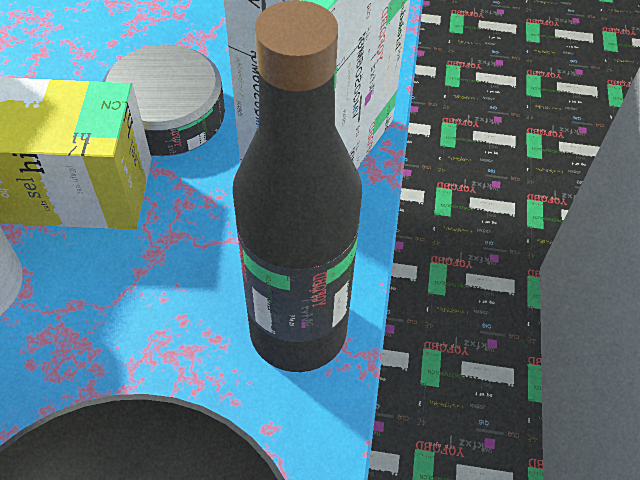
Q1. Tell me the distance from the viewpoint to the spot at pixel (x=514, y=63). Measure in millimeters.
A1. 1936 mm.

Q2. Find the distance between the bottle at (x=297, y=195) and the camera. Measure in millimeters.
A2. 314 mm.

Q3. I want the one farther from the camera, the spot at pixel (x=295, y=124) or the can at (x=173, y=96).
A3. The can at (x=173, y=96).

